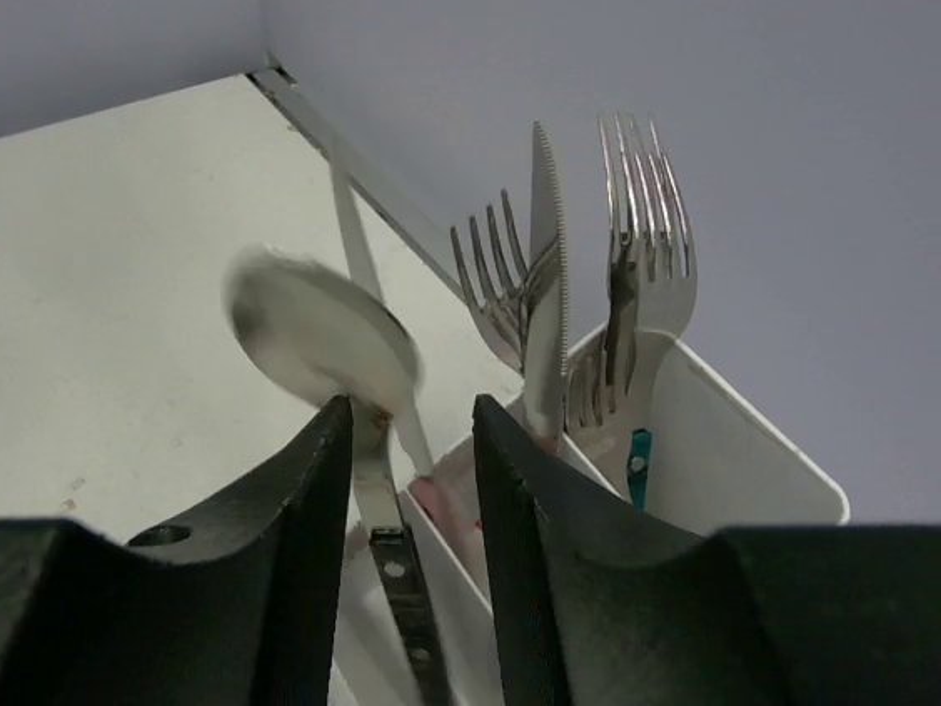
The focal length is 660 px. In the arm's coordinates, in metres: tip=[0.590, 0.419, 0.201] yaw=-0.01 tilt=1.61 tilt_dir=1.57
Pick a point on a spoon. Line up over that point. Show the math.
Spoon: at (326, 331)
Where the gripper would land: (414, 394)
Offset right in the picture ≈ -0.020 m
Offset up in the picture ≈ 0.004 m
Picture right, in the arm's axes = (cos(yaw), sin(yaw)) = (cos(-0.01), sin(-0.01)) = (1.000, -0.010)
Picture up, in the arm's axes = (-sin(yaw), cos(yaw)) = (0.010, 1.000)
Move = offset right × picture right + offset up × picture up = -0.020 × (1.000, -0.010) + 0.004 × (0.010, 1.000) = (-0.020, 0.004) m
New position = tip + move = (0.590, 0.419) + (-0.020, 0.004) = (0.570, 0.423) m
Distance to move = √((-0.020)² + 0.004²) = 0.02040 m
Already lined up (within 0.02 m)? 0.02040 ≥ 0.02, so no
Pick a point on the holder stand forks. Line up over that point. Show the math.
Holder stand forks: at (649, 241)
Where the gripper would land: (414, 394)
Offset right in the picture ≈ 0.079 m
Offset up in the picture ≈ 0.078 m
Picture right, in the arm's axes = (cos(yaw), sin(yaw)) = (cos(-0.01), sin(-0.01)) = (1.000, -0.010)
Picture up, in the arm's axes = (-sin(yaw), cos(yaw)) = (0.010, 1.000)
Move = offset right × picture right + offset up × picture up = 0.079 × (1.000, -0.010) + 0.078 × (0.010, 1.000) = (0.080, 0.077) m
New position = tip + move = (0.590, 0.419) + (0.080, 0.077) = (0.670, 0.496) m
Distance to move = √(0.080² + 0.077²) = 0.111 m
Already lined up (within 0.02 m)? 0.111 ≥ 0.02, so no
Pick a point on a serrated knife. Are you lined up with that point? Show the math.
Serrated knife: at (544, 274)
Where the gripper would land: (414, 394)
Offset right in the picture ≈ 0.045 m
Offset up in the picture ≈ 0.068 m
Picture right, in the arm's axes = (cos(yaw), sin(yaw)) = (cos(-0.01), sin(-0.01)) = (1.000, -0.010)
Picture up, in the arm's axes = (-sin(yaw), cos(yaw)) = (0.010, 1.000)
Move = offset right × picture right + offset up × picture up = 0.045 × (1.000, -0.010) + 0.068 × (0.010, 1.000) = (0.046, 0.068) m
New position = tip + move = (0.590, 0.419) + (0.046, 0.068) = (0.636, 0.487) m
Distance to move = √(0.046² + 0.068²) = 0.082 m
Lined up (within 0.02 m)? 0.082 ≥ 0.02, so no
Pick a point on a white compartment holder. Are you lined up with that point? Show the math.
White compartment holder: at (741, 448)
Where the gripper would land: (414, 394)
Offset right in the picture ≈ 0.116 m
Offset up in the picture ≈ 0.027 m, ignoring height (the point only appears below the landing spot because of the viewpoint)
Picture right, in the arm's axes = (cos(yaw), sin(yaw)) = (cos(-0.01), sin(-0.01)) = (1.000, -0.010)
Picture up, in the arm's axes = (-sin(yaw), cos(yaw)) = (0.010, 1.000)
Move = offset right × picture right + offset up × picture up = 0.116 × (1.000, -0.010) + 0.027 × (0.010, 1.000) = (0.116, 0.026) m
New position = tip + move = (0.590, 0.419) + (0.116, 0.026) = (0.706, 0.445) m
Distance to move = √(0.116² + 0.026²) = 0.119 m
Lined up (within 0.02 m)? 0.119 ≥ 0.02, so no
